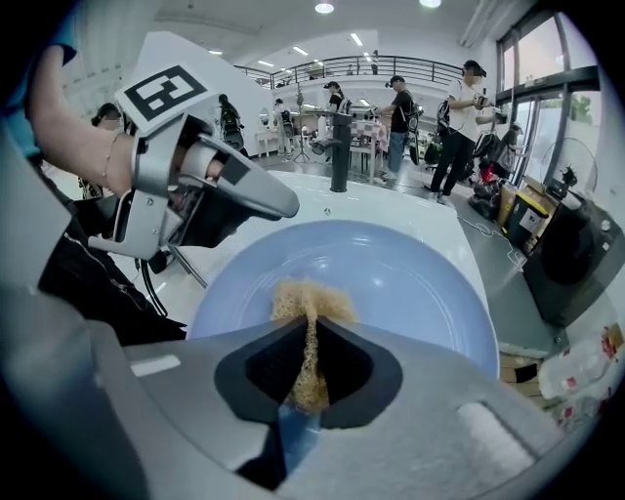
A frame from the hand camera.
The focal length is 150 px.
Input: Report the depth value at the tan sponge at (307, 303). Answer in centimeters.
Output: 9.5 centimeters
Input: From where the camera stands, is point (178, 250) or point (396, 151) closer?
Output: point (178, 250)
Input: Say the depth of point (446, 252). Answer in centimeters.
Output: 18.7 centimeters
Input: Which lies at a shorter distance from the camera: point (175, 226) or point (379, 192)?
Output: point (175, 226)
Input: What's the distance to point (315, 200) from the camera position in centimeters?
Output: 34.0 centimeters
Input: distance camera point (263, 114)
Answer in centimeters.
Output: 344.7 centimeters
Input: What's the as-the-crow-flies distance from the tan sponge at (307, 303) to point (178, 250) in centimeters?
Output: 25.9 centimeters
